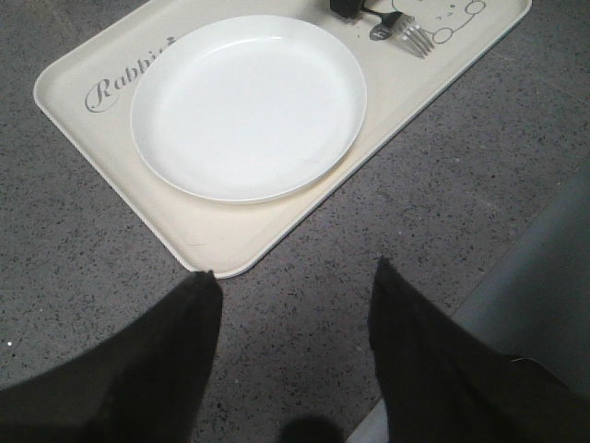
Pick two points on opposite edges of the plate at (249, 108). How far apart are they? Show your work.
Physical span ≈ 18.3 cm
Edges: (131, 109), (365, 109)
Span in the image = 365 − 131 = 234 px
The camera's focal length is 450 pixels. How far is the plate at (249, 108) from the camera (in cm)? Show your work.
Depth = focal length × physical span ÷ span in the image = 450 × 18.3 ÷ 234 = 35.2 cm
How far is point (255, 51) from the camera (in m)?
0.40
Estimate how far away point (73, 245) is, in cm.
32.7
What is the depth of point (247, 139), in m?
0.35
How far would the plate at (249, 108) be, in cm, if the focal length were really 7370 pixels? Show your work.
Depth = focal length × physical span ÷ span in the image = 7370 × 18.3 ÷ 234 = 576.4 cm
